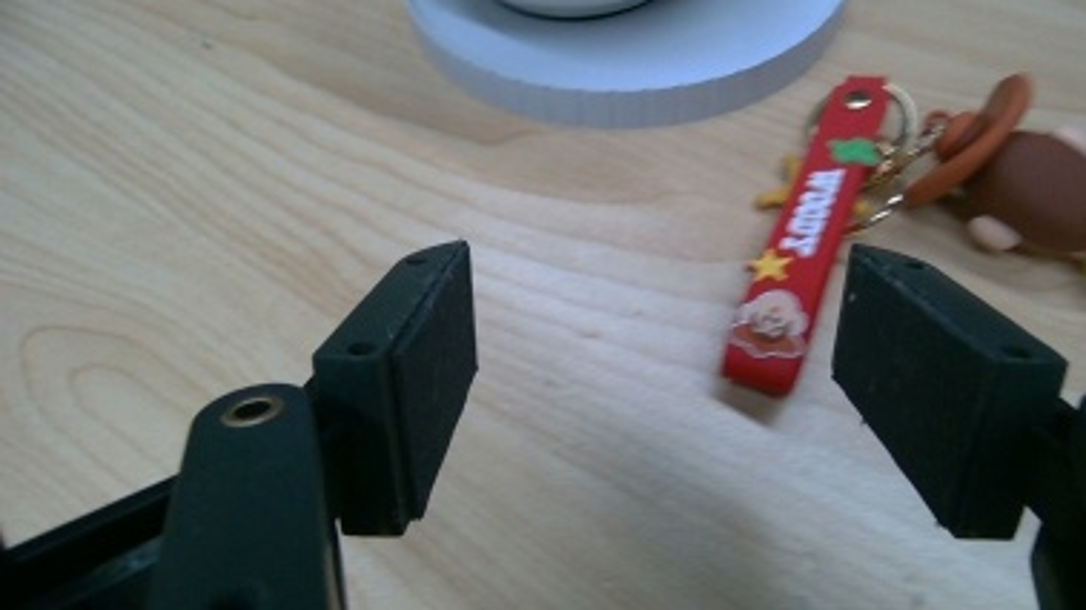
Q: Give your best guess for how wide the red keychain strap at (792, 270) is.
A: 1.5 cm
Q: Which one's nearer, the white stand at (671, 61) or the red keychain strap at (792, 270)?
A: The red keychain strap is closer.
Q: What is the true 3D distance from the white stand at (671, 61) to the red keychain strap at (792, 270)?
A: About 8.4 cm.
